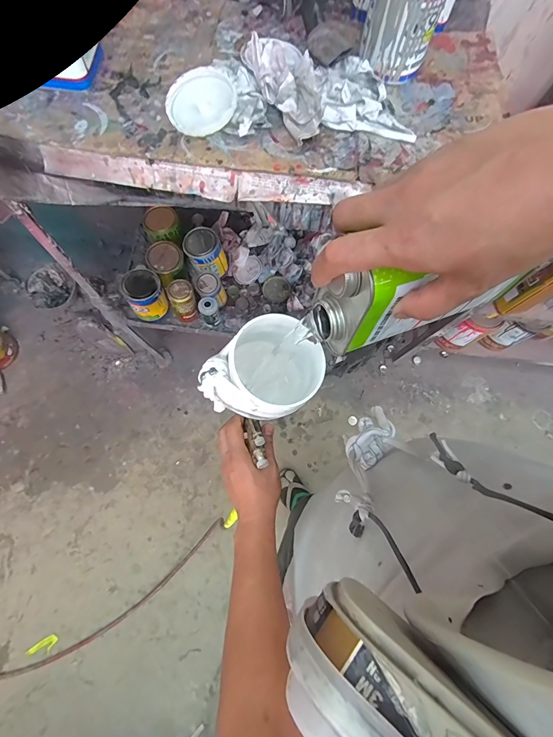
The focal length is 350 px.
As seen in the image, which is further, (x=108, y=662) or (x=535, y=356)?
(x=535, y=356)

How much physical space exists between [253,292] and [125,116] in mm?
635

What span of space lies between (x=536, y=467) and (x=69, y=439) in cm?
185.1

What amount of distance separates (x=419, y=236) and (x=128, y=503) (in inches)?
55.54

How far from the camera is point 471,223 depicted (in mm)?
176

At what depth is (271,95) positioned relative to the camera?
0.516 metres

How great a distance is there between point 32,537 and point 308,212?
1462 mm

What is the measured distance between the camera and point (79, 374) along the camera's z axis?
1.421 meters

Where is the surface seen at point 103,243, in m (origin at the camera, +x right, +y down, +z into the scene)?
(-0.796, -0.575, 1.612)

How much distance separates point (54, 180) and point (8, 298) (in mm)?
1259

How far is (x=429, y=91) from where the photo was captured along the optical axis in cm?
55.4

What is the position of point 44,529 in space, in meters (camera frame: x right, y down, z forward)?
(-0.841, 0.586, 1.273)

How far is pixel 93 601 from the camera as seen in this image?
121.6 cm

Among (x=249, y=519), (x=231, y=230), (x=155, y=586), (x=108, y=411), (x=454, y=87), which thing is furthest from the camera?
(x=108, y=411)

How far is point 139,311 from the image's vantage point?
1.012m

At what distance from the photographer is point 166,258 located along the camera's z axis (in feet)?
3.253

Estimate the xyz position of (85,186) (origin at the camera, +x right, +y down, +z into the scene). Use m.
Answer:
(-0.295, -0.281, 0.542)

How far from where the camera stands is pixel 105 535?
1275 mm

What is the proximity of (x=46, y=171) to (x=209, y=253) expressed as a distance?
1.662 ft

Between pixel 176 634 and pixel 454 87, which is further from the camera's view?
pixel 176 634

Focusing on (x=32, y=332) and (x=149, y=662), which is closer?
(x=149, y=662)

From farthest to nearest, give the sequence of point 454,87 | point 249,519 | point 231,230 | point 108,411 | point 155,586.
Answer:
point 108,411 > point 155,586 > point 231,230 > point 454,87 > point 249,519

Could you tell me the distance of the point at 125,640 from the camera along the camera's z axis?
116.9cm
